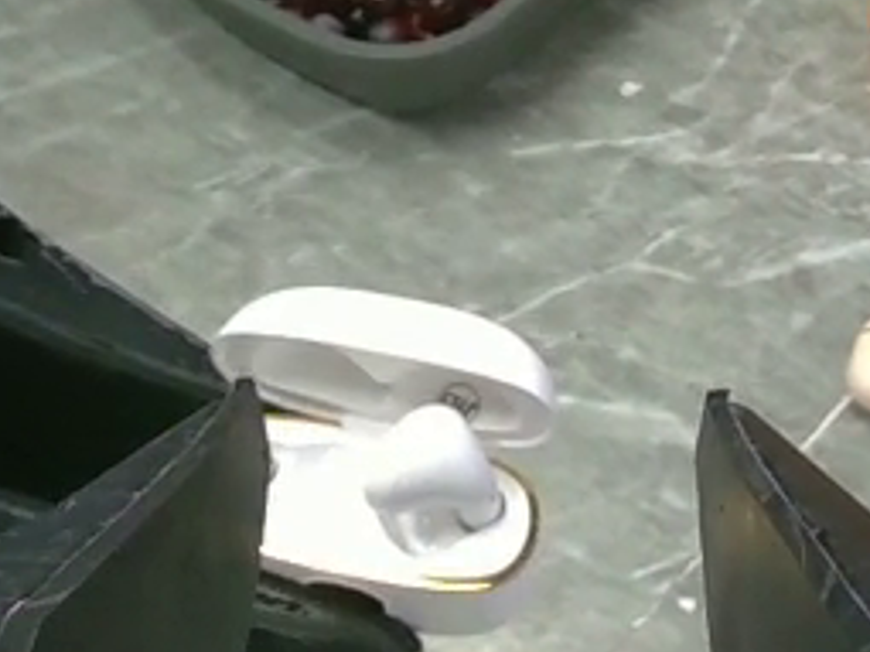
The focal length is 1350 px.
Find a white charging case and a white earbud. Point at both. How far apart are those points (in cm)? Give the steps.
White charging case: pixel (342, 360), depth ≈ 20.1 cm
White earbud: pixel (424, 469), depth ≈ 19.2 cm
Gap across the image ≈ 2.0 cm
Depth gap = 20.1 − 19.2 = 0.9 cm
Total distance = √(gap across the image² + depth gap²) = √(2.0² + 0.9²) = 2.2 cm
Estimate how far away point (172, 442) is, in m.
0.13
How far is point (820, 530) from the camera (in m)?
0.10
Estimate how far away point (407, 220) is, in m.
0.61
